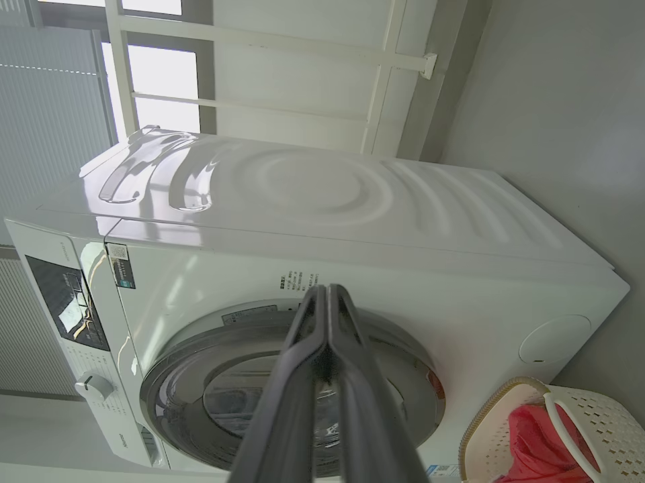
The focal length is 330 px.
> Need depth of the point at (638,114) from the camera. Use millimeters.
The depth is 506 mm.
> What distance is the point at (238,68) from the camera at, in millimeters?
It's roughly 1258 mm from the lens.
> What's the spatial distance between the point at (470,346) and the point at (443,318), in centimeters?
About 7.9 cm.
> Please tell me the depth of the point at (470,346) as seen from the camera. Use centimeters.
48.9 cm.
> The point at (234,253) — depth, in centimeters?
39.1 cm, roughly.
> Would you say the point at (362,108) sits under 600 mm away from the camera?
Nope
